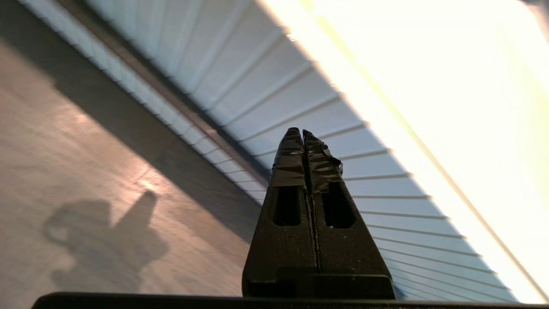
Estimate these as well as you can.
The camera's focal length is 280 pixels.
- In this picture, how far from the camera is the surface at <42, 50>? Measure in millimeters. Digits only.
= 421
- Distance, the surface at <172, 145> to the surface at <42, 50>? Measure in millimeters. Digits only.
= 237
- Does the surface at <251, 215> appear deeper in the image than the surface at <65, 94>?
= Yes.
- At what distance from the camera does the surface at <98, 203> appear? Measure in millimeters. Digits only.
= 428
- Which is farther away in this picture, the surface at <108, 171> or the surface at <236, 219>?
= surface at <236, 219>
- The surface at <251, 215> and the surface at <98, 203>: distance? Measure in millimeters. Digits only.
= 258
